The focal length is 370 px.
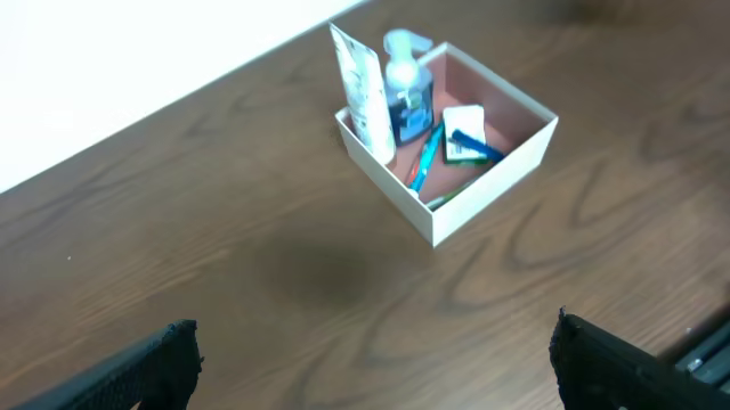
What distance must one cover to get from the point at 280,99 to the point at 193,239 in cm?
27.3

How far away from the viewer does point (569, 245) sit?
1.452 feet

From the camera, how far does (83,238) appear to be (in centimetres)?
56.1

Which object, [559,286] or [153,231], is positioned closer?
[559,286]

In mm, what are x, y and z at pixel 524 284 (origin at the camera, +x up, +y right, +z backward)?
(-91, 182, -429)

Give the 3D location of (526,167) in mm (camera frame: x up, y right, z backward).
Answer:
(49, 204, -474)

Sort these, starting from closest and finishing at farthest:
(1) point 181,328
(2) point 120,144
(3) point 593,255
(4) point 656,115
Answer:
(1) point 181,328 → (3) point 593,255 → (4) point 656,115 → (2) point 120,144

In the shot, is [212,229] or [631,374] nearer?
[631,374]

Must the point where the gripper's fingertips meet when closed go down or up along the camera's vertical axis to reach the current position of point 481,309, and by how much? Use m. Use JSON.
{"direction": "down", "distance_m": 0.085}

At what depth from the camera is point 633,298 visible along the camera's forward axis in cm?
40.4

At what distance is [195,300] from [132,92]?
0.38m

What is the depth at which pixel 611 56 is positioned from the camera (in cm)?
56.9

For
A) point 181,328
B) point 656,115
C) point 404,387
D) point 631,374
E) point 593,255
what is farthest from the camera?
point 656,115

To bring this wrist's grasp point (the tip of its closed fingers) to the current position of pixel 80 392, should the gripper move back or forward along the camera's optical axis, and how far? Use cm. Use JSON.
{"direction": "back", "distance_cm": 3.6}

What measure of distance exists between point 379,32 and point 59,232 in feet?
2.06

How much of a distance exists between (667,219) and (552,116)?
0.19 metres

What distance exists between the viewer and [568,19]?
0.62 metres

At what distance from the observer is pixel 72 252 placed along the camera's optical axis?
1.809 ft

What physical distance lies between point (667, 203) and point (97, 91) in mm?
831

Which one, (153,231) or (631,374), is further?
(153,231)

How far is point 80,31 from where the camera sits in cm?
51.8

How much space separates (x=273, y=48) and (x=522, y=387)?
0.67 meters

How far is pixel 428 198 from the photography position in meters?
0.50

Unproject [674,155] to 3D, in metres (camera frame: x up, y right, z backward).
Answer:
(0.066, 0.399, -0.475)

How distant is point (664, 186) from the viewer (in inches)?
18.05

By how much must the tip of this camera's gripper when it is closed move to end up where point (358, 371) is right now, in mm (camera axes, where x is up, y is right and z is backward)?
(-152, -9, -318)

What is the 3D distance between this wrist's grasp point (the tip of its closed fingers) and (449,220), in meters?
0.35
